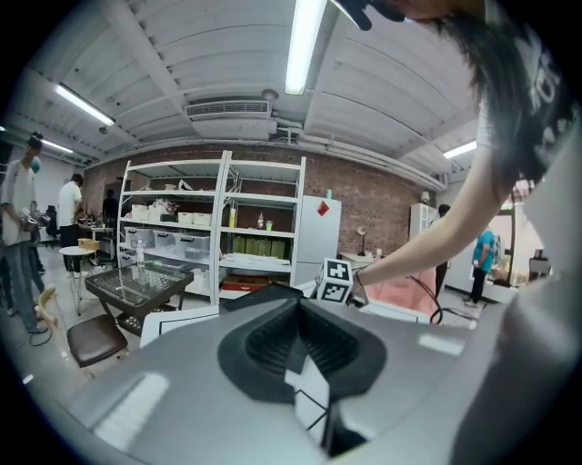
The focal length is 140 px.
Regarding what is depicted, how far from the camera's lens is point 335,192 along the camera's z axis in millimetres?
2419

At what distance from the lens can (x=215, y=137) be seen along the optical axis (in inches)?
78.28

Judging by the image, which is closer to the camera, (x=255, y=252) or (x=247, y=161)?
(x=247, y=161)

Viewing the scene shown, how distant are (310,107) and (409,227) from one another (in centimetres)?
318.4

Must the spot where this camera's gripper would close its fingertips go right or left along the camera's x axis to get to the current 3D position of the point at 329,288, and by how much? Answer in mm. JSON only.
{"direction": "right", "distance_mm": 69}

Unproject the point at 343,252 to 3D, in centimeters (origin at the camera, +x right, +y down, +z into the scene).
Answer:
(92.5, 39.8, 246.5)

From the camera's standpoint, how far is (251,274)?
6.880ft

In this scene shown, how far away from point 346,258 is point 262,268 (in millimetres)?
1396

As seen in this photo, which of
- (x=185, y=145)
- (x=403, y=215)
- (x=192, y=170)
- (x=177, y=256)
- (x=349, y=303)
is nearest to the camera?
(x=349, y=303)

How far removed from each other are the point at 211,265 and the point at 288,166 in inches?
62.12

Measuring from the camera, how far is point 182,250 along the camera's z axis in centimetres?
142.2

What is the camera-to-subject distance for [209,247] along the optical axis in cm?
155.7

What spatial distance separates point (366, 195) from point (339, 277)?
2725mm

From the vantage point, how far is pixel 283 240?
1.989 metres

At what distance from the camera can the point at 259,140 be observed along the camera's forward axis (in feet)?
6.940

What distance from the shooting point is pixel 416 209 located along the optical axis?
95.86 inches

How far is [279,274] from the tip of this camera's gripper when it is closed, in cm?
206.7

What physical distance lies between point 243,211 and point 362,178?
2.344 meters

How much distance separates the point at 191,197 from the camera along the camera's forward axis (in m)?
1.773

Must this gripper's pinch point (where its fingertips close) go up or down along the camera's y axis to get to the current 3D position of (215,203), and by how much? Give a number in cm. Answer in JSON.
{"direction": "up", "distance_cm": 39.7}

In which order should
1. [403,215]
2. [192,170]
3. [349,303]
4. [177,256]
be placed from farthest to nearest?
[403,215], [192,170], [177,256], [349,303]

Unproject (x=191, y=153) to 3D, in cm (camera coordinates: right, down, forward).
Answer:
(-199.1, -153.7, 208.0)

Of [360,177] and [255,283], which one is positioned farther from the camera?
[360,177]

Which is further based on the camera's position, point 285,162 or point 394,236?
point 394,236

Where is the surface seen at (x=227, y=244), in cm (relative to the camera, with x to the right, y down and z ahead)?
(-109.8, 21.7, 214.2)

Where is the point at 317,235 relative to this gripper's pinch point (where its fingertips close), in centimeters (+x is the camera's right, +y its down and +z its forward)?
(30.0, -0.3, 163.3)

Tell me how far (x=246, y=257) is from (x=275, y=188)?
1242 mm
